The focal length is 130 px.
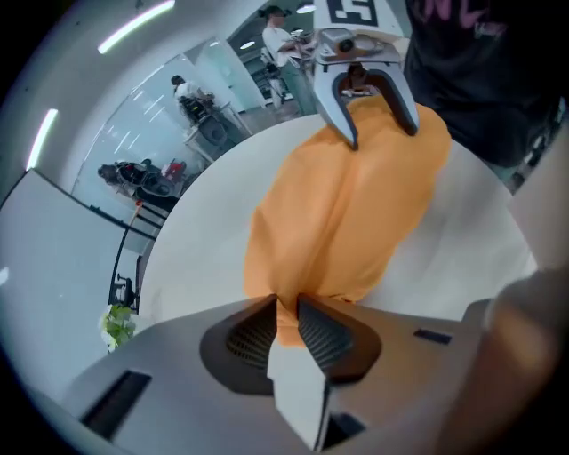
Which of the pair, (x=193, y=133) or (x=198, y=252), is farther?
(x=193, y=133)

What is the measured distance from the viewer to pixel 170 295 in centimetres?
24.6

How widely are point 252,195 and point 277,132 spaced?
213mm

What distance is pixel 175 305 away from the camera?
8.86 inches

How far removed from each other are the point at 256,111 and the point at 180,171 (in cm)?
245.4

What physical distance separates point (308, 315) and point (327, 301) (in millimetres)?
19

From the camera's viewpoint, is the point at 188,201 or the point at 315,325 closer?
the point at 315,325

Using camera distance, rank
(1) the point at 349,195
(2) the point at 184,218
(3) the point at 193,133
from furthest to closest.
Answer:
(3) the point at 193,133, (2) the point at 184,218, (1) the point at 349,195

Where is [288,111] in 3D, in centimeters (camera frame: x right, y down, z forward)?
(8.4, -226.7, 203.2)

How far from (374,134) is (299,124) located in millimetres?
212

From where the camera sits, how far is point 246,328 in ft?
0.223

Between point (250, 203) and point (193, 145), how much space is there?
7.972 feet

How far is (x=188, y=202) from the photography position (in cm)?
38.7

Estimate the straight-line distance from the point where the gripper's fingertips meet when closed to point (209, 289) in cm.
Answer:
17.0

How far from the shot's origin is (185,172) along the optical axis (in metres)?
2.425

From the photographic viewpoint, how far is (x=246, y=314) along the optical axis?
7.4cm

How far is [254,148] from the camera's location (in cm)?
32.6

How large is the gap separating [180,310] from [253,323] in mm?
265

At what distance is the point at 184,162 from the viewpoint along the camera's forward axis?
7.510ft

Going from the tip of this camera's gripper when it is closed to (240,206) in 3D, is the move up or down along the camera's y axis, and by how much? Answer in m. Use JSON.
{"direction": "up", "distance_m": 0.100}

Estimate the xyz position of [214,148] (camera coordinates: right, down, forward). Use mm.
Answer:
(-1556, -1842, 2522)

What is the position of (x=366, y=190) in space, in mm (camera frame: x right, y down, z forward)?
(92, -45, 132)

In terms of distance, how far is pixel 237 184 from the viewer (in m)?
0.287

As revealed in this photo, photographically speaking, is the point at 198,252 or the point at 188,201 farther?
the point at 188,201

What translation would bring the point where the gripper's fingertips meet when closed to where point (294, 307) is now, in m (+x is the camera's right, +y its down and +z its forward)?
(0.002, 0.019, 0.005)

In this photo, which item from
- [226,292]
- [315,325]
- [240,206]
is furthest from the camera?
[240,206]

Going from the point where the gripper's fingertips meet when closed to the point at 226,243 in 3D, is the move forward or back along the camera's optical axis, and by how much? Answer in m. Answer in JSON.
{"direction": "forward", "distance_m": 0.115}
